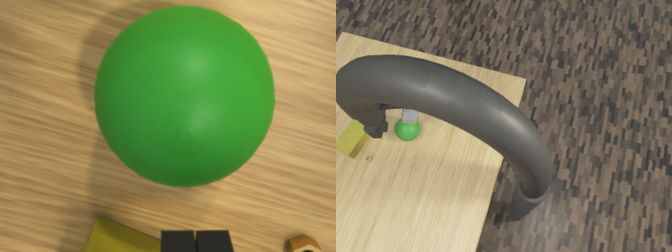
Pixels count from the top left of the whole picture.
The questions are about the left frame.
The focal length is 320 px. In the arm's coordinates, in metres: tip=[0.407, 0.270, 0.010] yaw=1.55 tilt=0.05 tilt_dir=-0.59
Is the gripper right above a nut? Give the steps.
Nut: pixel (303, 244)
Spot straight below the gripper: (188, 166)
Offset right in the picture ≈ 0.066 m
Offset up in the picture ≈ -0.047 m
Picture right, in the arm's axes = (cos(yaw), sin(yaw)) = (cos(1.55), sin(1.55)) = (0.021, 1.000)
Picture up, in the arm's axes = (-sin(yaw), cos(yaw)) = (-1.000, 0.021)
Move = offset right · picture right + offset up · picture up = 0.066 · (0.021, 1.000) + (-0.047) · (-1.000, 0.021) = (0.048, 0.065) m
New position = tip + move = (0.407, 0.270) + (0.048, 0.065) = (0.455, 0.335) m
Length of the move = √(0.048² + 0.065²) = 0.081 m
Lined up (within 0.02 m)? 0.081 ≥ 0.02, so no
